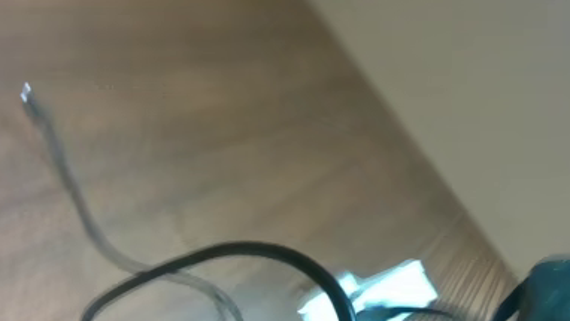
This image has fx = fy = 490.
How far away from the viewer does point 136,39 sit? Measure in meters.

The camera is 0.612 m from point 136,39.

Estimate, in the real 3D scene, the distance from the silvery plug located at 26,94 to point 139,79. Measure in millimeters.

119 mm or so.

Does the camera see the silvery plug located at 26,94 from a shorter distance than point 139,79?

yes

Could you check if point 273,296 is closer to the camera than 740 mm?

yes

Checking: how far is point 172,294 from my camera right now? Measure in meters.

0.455 m or so.

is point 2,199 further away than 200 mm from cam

yes

